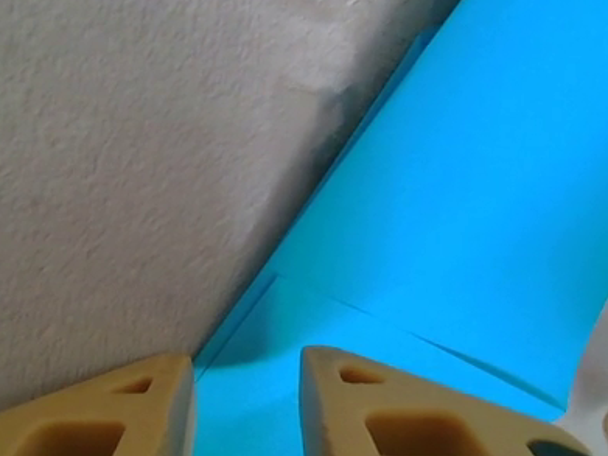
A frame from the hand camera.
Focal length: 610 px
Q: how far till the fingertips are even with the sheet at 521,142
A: around 34 mm
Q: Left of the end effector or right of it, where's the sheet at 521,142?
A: right
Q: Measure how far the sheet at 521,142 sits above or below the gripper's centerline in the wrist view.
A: 24 mm up
